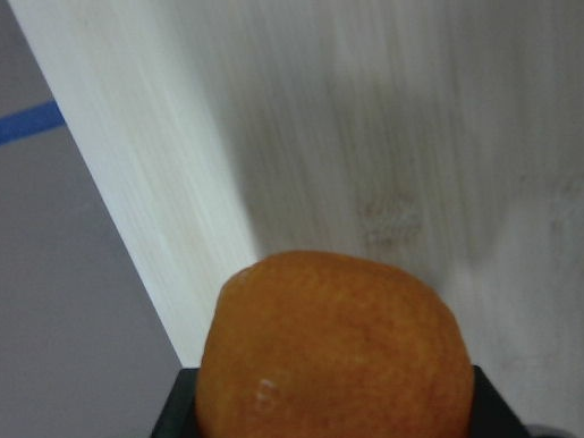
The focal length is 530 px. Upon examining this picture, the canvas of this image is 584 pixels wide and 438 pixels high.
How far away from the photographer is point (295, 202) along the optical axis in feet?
0.582

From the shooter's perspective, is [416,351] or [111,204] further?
[111,204]

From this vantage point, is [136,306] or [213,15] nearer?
[213,15]

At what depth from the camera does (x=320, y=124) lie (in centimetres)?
16.1

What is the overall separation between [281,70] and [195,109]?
3.2 centimetres

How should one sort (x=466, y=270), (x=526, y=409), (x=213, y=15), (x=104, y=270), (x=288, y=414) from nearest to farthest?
(x=288, y=414) < (x=213, y=15) < (x=466, y=270) < (x=526, y=409) < (x=104, y=270)

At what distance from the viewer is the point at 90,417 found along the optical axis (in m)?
0.287

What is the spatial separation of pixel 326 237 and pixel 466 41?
0.253 ft

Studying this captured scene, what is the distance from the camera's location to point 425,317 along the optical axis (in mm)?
131

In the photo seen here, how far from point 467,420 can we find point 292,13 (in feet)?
0.376

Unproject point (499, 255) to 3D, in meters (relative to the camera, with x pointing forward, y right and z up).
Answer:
(0.171, 0.067, -0.012)

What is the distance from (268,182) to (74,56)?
0.244 ft

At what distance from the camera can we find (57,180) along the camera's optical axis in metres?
0.208

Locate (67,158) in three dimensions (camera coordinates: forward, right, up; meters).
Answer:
(0.201, -0.087, 0.023)

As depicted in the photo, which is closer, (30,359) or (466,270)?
(466,270)

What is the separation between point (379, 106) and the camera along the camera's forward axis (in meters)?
0.154

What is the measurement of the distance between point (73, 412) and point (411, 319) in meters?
0.233

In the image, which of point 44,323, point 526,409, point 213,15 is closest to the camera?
point 213,15

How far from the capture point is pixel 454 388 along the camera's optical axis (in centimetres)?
12.6

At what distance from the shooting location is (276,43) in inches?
5.95

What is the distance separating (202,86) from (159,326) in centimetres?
12.2

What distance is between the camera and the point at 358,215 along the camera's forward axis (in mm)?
175

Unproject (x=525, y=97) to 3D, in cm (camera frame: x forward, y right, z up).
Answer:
(14.4, 6.4, 3.3)
